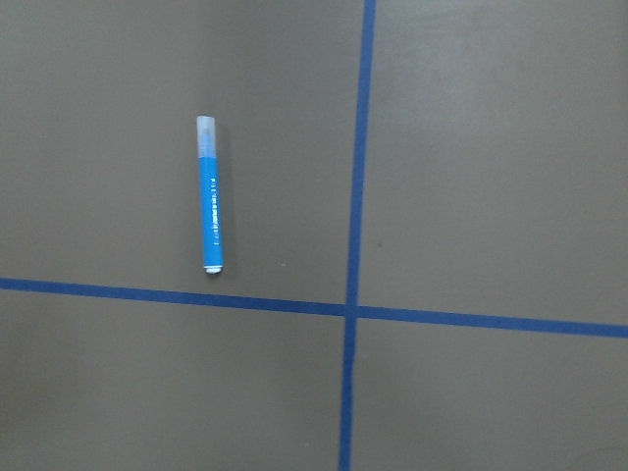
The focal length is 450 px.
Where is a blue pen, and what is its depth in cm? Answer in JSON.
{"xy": [206, 125], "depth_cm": 38.7}
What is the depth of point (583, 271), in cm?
36.2
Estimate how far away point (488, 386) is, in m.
0.367
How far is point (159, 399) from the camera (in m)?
0.393
